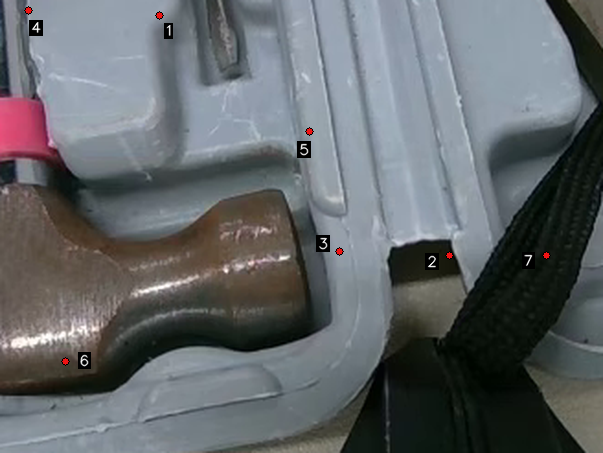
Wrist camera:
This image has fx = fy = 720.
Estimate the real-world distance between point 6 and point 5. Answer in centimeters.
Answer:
3.9 cm
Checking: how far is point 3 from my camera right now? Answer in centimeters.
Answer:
8.5 cm
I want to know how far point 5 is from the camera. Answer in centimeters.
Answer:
8.9 cm
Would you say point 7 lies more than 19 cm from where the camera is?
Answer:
no
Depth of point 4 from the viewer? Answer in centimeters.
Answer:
9.8 cm
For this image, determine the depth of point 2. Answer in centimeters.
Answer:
8.9 cm
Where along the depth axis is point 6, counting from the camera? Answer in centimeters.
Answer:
8.5 cm
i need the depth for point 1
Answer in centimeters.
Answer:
9.5 cm
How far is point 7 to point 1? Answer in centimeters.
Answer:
5.6 cm
